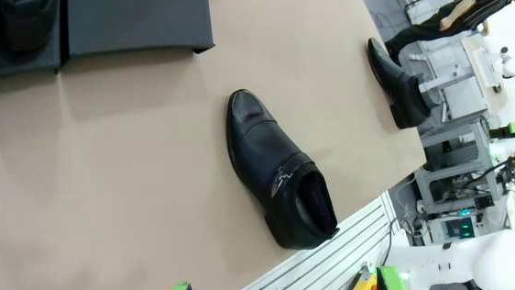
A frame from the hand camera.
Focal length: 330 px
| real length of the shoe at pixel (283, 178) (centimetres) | 26.9 |
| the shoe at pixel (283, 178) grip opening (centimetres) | 10.1 |
